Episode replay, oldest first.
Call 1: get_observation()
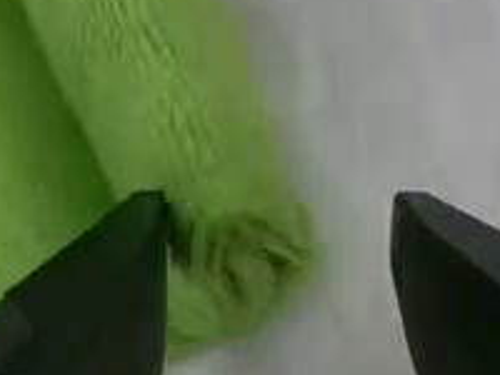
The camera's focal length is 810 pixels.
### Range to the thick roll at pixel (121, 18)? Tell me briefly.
5.2 inches, roughly.

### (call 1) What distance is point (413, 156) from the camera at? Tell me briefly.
I'd say 5.6 inches.

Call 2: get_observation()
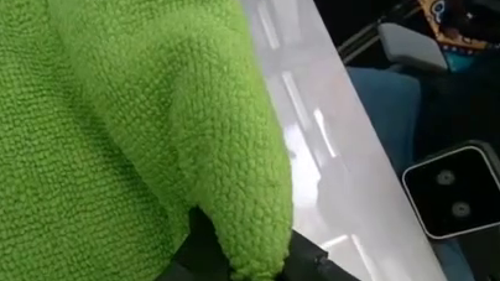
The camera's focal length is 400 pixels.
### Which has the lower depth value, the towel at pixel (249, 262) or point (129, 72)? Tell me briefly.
The towel at pixel (249, 262), I think.

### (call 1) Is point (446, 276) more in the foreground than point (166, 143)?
Yes.

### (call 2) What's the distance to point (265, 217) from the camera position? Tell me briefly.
It's roughly 3.4 inches from the lens.

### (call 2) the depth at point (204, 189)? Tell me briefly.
Around 3.7 inches.

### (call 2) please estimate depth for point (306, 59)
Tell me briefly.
7.5 inches from the camera.

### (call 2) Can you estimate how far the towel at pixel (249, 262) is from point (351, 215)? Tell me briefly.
It's about 3.9 inches.

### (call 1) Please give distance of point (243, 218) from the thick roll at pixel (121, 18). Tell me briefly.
About 1.5 inches.

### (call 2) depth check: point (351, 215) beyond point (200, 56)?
Yes.

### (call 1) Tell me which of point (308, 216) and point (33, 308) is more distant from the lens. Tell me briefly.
That would be point (308, 216).

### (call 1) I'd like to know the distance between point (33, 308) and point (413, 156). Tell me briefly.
3.4 inches or so.

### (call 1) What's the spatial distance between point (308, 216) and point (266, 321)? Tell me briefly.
That's roughly 0.8 inches.

